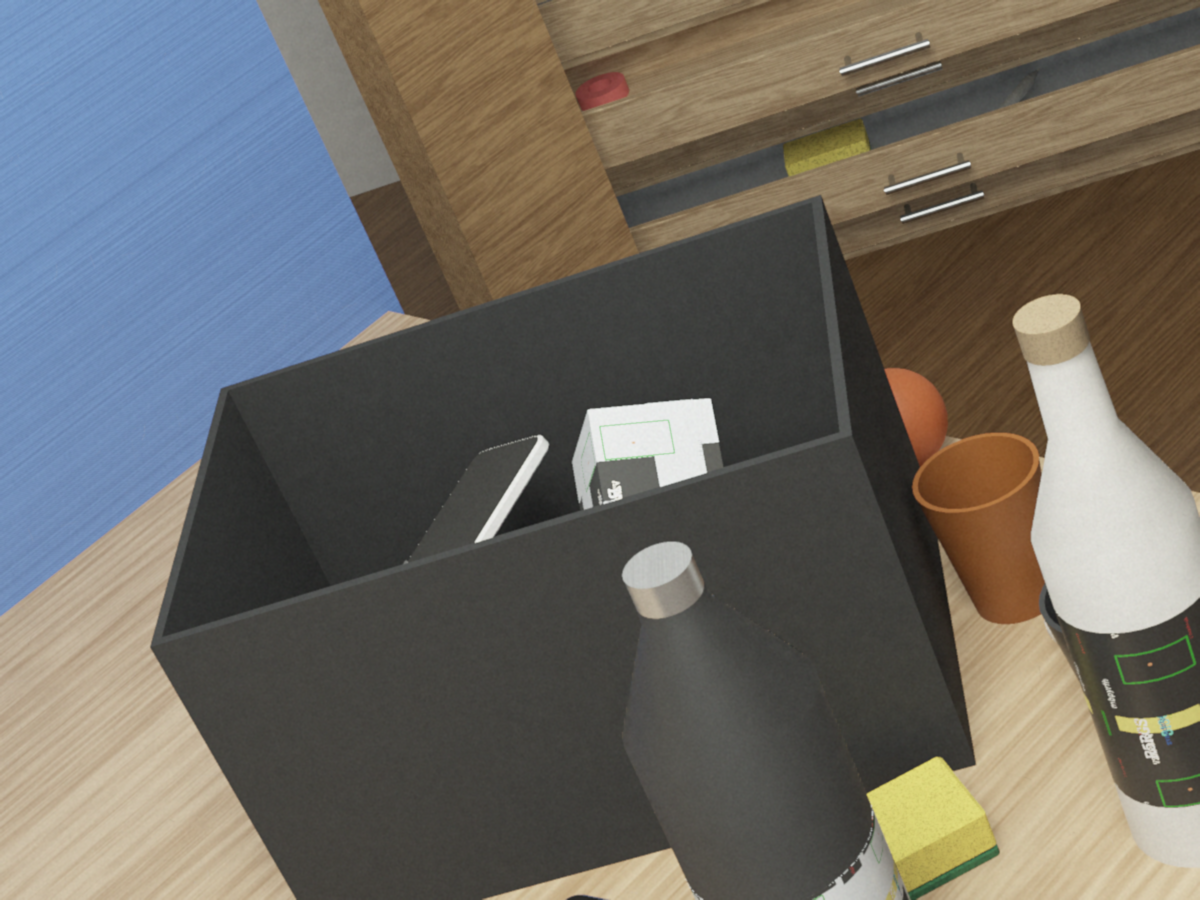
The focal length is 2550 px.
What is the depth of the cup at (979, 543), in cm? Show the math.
Physical size ≈ 10.3 cm
Edge pixels: (975, 436), (982, 617)
Size in the image = √((982 − 975)² + (617 − 436)²) = 181 px
Distance from the camera = focal length × physical size ÷ size in the image = 2550 × 10.3 ÷ 181 = 145.1 cm
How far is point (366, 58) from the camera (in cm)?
274.0
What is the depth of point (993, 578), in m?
1.418
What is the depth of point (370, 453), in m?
1.556
